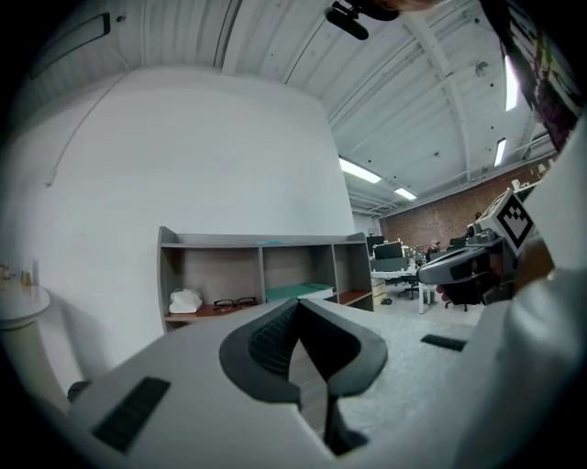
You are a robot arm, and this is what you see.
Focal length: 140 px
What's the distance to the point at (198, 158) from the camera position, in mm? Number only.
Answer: 508
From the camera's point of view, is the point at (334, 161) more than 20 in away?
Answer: Yes.
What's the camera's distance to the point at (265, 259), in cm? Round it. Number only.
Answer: 57
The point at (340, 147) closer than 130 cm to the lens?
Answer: No.
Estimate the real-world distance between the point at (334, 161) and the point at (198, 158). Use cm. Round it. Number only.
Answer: 87
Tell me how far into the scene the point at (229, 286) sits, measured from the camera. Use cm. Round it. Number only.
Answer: 48
